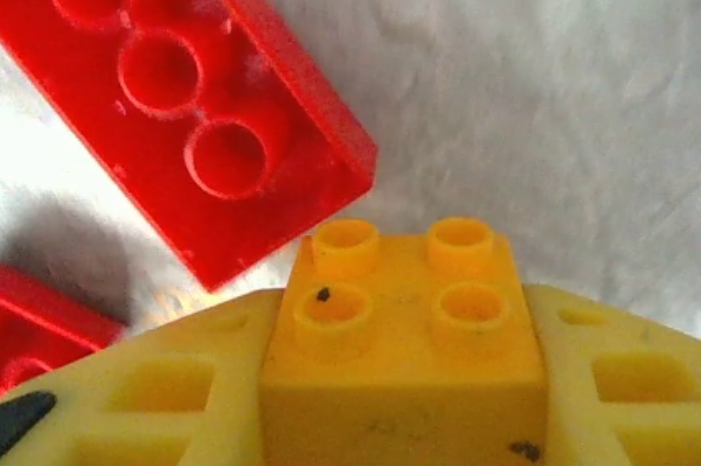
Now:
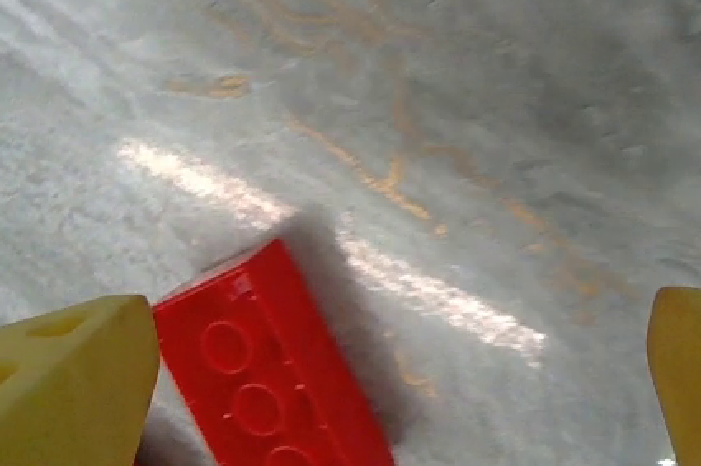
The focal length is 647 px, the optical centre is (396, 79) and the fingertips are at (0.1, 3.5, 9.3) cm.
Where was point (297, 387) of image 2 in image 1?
[222, 28]
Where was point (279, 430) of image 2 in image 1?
[202, 101]
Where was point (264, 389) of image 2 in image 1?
[166, 35]
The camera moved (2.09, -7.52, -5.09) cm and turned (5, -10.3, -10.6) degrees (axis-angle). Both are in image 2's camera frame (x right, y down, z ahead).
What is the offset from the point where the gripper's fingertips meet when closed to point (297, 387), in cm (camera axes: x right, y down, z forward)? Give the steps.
Match in image 1: (222, 28)
Lens distortion: small
With the camera's turn undone = (222, 28) rotated by (-5, 10.3, 10.6) degrees = (349, 66)
Shift in y = 66 − 387 = -321 px
Pixels from centre = 66 − 79 = -13 px
Depth = (focal length × move down − pixels from centre × move ahead) / shift = (647 × (-7.52) − (-13) × (-5.09)) / (-321) = (-4865.44 − 66.17) / (-321) = -4931.61 / (-321) = 15.4 cm
Right of the camera = (x − centre x) × depth / focal length = (297 − 396) × 15.4 / 647 = -2.4 cm
Down from the camera = (y − centre y) × depth / focal length = (387 − 79) × 15.4 / 647 = 7.3 cm
From the fingertips = (right, down, depth) − fingertips = (-2.4, 7.3, 15.4) − (0.1, 3.5, 9.3) = (-2.5, 3.8, 6.1) cm
Between the fingers? no
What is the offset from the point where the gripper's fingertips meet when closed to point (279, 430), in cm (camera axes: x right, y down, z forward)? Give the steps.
Match in image 1: (202, 101)
Lens distortion: small
With the camera's turn undone = (202, 101) rotated by (-5, 10.3, 10.6) degrees = (317, 131)
Shift in y = 131 − 430 = -299 px
Pixels from centre = 131 − 79 = 52 px
Depth = (focal length × move down − pixels from centre × move ahead) / shift = (647 × (-7.52) − 52 × (-5.09)) / (-299) = (-4865.44 − (-264.68)) / (-299) = -4600.76 / (-299) = 15.4 cm
Right of the camera = (x − centre x) × depth / focal length = (279 − 396) × 15.4 / 647 = -2.8 cm
Down from the camera = (y − centre y) × depth / focal length = (430 − 79) × 15.4 / 647 = 8.4 cm
From the fingertips = (right, down, depth) − fingertips = (-2.8, 8.4, 15.4) − (0.1, 3.5, 9.3) = (-2.9, 4.9, 6.1) cm
Between the fingers? no
